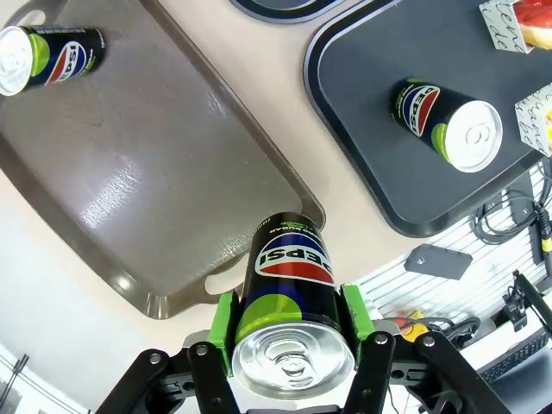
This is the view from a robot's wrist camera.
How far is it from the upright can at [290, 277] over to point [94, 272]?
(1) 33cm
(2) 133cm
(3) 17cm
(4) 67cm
1
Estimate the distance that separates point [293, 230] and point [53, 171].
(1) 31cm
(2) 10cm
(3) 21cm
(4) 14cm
1
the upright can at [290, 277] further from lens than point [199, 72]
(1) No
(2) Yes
1
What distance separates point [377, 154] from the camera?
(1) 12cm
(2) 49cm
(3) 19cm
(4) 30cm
4
